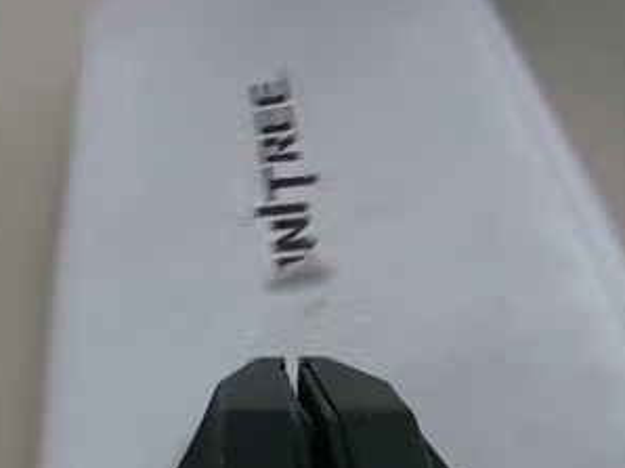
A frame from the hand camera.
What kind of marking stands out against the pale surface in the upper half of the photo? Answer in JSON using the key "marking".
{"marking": "a line of dark capital letters"}
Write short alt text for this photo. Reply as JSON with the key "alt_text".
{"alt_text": "Blurry view past a dark gripper toward a pale surface with black capital letters on it."}
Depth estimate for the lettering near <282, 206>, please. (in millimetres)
131 mm or so.
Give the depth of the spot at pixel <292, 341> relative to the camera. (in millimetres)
114 mm or so.
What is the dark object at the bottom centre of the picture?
It is a pair of black gripper fingers.
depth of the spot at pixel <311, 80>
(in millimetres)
It's roughly 151 mm from the lens.
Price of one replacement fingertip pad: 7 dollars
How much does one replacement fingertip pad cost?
One replacement fingertip pad costs 7 dollars.
